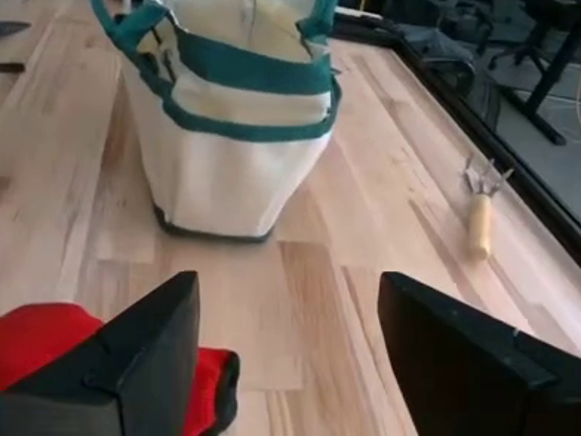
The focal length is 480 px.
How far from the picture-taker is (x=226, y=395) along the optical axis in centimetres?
19.1

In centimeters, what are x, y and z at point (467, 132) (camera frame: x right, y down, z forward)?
(21.1, -10.2, 58.7)

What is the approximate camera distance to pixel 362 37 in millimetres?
758

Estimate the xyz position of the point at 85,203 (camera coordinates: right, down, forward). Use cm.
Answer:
(-14.2, -1.0, 32.0)

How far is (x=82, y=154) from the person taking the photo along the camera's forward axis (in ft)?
1.179

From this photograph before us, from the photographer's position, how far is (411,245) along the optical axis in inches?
15.36

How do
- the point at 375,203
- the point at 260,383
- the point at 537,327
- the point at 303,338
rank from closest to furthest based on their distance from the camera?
1. the point at 260,383
2. the point at 303,338
3. the point at 537,327
4. the point at 375,203

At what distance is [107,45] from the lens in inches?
20.42

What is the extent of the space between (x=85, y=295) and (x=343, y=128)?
0.334 metres

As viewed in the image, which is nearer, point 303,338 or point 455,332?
point 455,332

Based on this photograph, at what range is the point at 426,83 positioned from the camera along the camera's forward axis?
67.9cm

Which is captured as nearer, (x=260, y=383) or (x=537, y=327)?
(x=260, y=383)

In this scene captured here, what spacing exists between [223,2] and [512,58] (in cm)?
395.8

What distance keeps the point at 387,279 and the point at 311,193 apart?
30.3 cm

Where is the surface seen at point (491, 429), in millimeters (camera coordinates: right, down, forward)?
(28, 29, 69)

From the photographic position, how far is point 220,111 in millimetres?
247

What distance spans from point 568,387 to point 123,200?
0.315 m

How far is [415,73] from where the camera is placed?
2.309 feet

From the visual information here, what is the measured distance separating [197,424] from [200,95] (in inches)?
6.17

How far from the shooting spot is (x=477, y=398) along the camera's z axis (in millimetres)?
72

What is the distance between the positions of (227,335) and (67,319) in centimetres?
9.3

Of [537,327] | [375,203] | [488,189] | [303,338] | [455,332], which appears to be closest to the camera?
[455,332]

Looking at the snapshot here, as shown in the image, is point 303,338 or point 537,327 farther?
point 537,327
